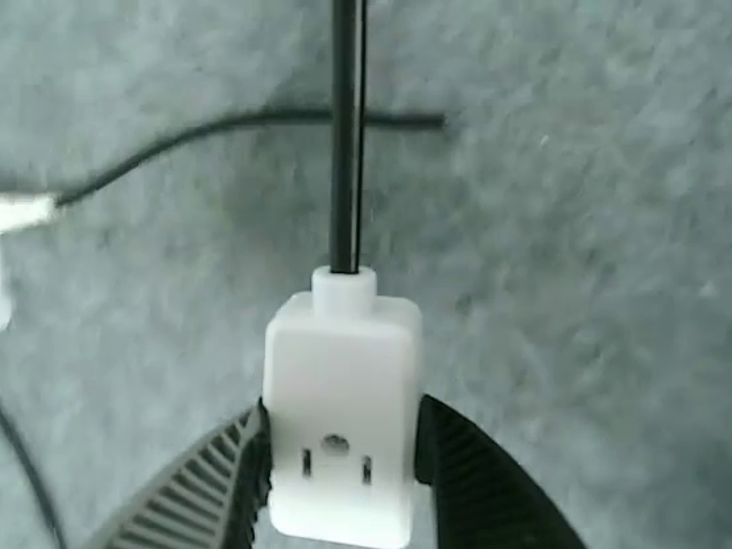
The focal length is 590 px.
the white outlet socket - width = 31 mm
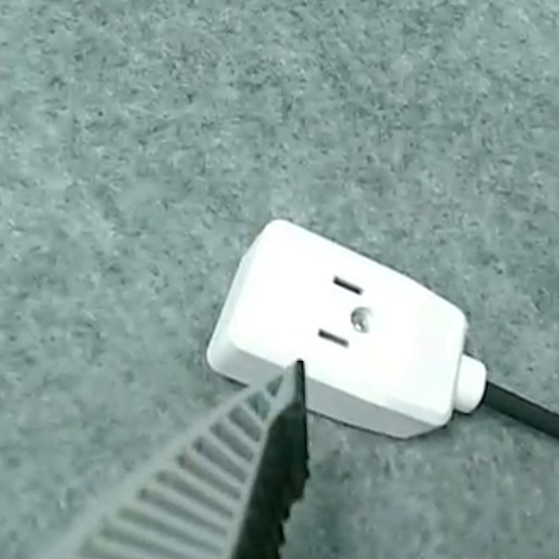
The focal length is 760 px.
the socket - width = 33 mm
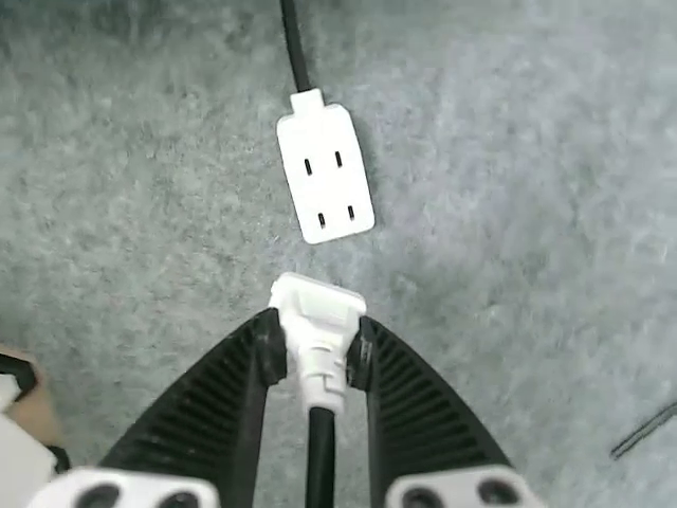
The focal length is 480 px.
the white socket - width = 31 mm
